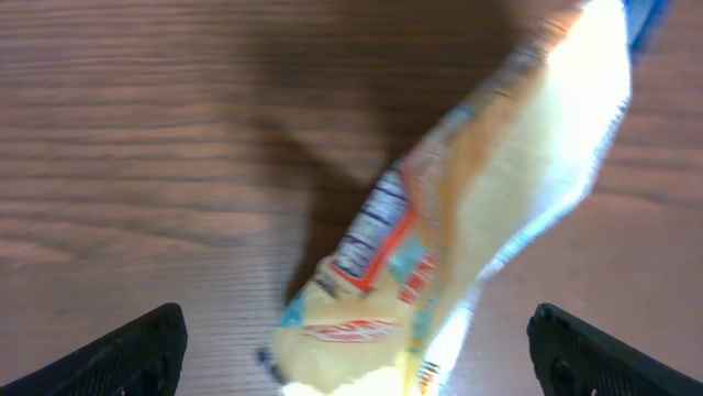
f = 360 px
Prompt: What's the left-right and up-down distance between where the gripper is pointing and the creased packet at (497,174)?
A. left by 5 cm, then up by 3 cm
B. left by 5 cm, then down by 3 cm
C. right by 5 cm, then down by 3 cm
D. right by 5 cm, then up by 3 cm
Response: D

Prompt: What is the depth gap between the gripper fingertips and the creased packet at (497,174), along the approach direction only?
A. 2 cm
B. 3 cm
C. 4 cm
D. 6 cm
Response: C

